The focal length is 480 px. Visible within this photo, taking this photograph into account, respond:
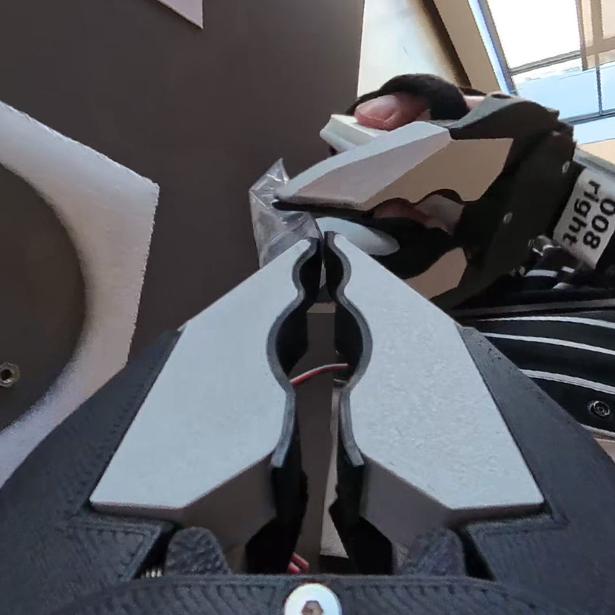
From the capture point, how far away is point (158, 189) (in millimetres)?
202

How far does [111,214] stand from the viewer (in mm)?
183

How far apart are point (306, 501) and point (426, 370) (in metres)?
0.224

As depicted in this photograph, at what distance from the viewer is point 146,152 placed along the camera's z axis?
0.198 m

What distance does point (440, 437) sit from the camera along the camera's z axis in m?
0.074

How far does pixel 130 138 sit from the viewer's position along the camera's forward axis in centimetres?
19.2

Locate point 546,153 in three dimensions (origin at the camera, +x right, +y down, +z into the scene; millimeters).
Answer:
(102, -66, 196)

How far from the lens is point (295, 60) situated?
0.956 feet

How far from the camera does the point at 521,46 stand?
439.5cm

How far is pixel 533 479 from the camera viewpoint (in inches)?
2.66

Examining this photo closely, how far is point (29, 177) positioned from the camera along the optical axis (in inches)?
6.23

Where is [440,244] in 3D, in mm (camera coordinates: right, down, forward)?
(56, -27, 198)

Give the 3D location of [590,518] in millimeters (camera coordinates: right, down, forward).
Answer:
(37, 28, 62)
